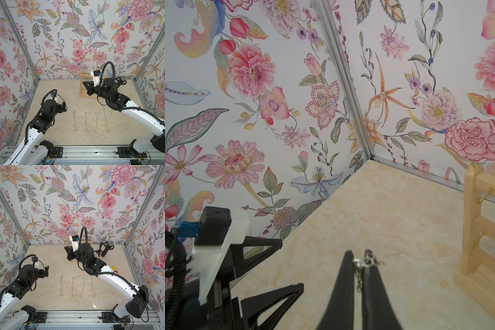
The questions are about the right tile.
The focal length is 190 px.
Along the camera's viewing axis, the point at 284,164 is 0.684 m out.
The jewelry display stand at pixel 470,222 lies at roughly 0.276 m from the camera.
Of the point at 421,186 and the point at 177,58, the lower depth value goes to the point at 177,58.
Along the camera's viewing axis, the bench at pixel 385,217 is 0.574 m out.
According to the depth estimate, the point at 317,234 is 0.642 m from the camera.
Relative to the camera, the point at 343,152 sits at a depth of 0.813 m.
